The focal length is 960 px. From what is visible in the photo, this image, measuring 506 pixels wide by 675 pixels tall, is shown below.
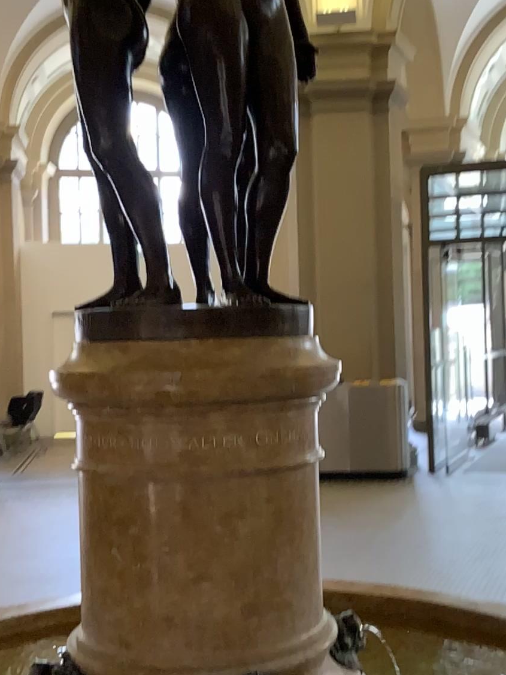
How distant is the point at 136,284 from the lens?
1.74 m

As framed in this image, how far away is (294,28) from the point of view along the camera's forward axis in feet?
5.79

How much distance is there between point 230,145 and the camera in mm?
1630

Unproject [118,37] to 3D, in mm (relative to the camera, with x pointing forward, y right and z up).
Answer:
(1692, -235, 527)

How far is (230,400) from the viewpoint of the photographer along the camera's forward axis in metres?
1.59

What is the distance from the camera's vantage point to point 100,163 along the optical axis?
1706 mm

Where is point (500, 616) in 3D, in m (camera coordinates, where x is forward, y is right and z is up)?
(2.29, 0.60, -0.67)

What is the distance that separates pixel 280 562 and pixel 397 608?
2.72 ft

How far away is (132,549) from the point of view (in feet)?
5.30

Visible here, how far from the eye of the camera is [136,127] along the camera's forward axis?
179 centimetres

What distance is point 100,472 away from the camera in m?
1.64

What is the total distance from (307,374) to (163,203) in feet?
1.39

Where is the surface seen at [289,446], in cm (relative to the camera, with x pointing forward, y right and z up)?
(167, 6, -19)

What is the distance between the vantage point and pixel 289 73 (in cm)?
170
